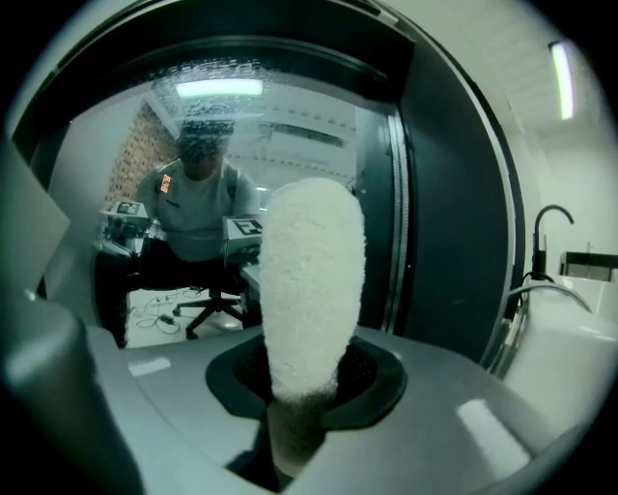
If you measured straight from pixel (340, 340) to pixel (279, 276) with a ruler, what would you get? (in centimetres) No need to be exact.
4
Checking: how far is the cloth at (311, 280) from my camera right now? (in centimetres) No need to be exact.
6
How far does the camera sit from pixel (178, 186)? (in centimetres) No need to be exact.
36
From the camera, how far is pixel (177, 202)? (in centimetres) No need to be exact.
37
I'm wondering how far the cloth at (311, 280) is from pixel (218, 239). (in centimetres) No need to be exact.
50
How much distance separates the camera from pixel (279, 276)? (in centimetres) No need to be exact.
6
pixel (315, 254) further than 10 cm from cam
no
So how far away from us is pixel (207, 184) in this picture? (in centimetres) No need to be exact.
39
